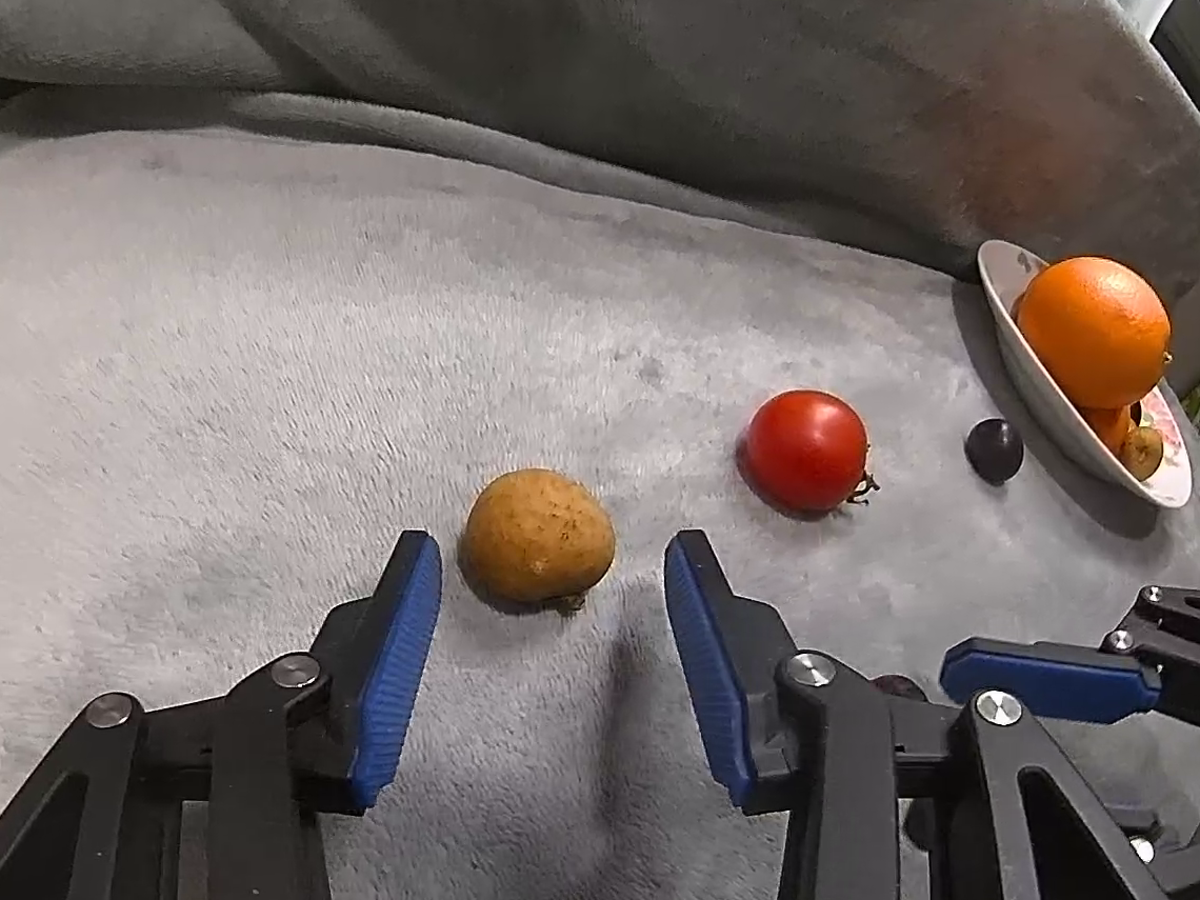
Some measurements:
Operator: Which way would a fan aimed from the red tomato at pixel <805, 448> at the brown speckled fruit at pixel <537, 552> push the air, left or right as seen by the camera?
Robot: Left
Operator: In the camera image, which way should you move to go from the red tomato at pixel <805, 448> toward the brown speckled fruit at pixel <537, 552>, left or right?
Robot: Left
